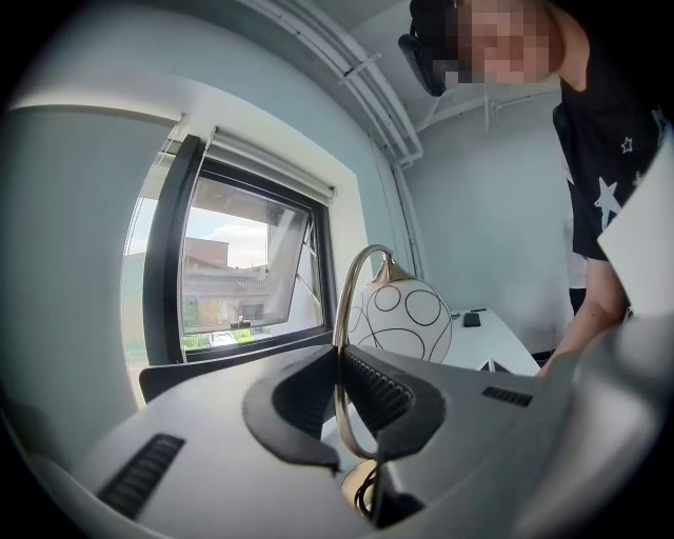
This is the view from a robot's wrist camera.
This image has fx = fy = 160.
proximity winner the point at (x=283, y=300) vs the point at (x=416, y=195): point at (x=283, y=300)
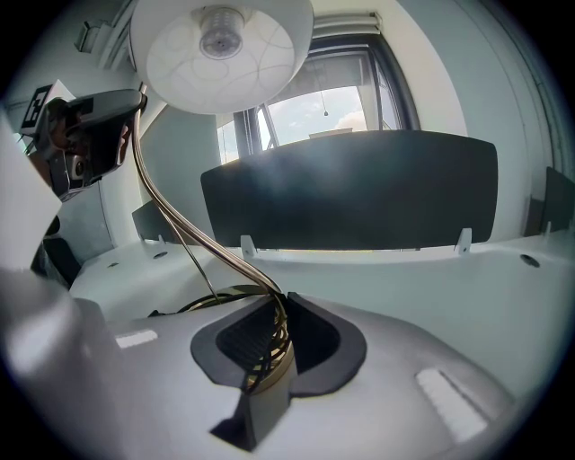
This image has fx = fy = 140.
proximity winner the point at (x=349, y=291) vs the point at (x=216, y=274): point at (x=349, y=291)
